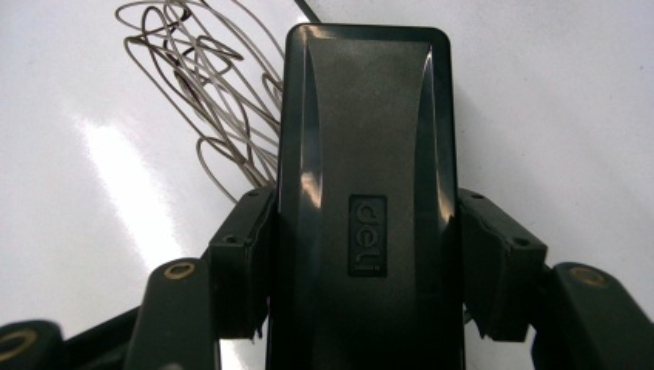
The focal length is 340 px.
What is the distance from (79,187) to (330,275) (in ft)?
0.33

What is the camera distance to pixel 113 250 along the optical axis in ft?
0.38

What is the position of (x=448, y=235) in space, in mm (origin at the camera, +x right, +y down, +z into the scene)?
(29, 12, 79)

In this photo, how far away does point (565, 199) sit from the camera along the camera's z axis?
124 millimetres

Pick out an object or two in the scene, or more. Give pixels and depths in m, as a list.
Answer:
- eraser (367, 201): 0.080 m

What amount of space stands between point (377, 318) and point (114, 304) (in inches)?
3.58

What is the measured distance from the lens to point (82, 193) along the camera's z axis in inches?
4.70

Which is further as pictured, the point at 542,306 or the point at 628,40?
the point at 628,40

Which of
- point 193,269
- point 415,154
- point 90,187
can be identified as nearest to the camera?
point 193,269

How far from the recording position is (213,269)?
0.208 ft

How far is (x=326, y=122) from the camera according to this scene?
8.2 centimetres

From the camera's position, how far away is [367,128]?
0.270 ft

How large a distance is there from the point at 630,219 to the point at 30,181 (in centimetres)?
22.0

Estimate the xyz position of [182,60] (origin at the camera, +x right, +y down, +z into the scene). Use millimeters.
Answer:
(-56, -48, 129)

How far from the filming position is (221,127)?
0.12m

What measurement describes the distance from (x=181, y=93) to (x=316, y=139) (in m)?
0.07

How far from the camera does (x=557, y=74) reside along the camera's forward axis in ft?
0.44

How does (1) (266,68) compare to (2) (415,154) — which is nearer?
(2) (415,154)
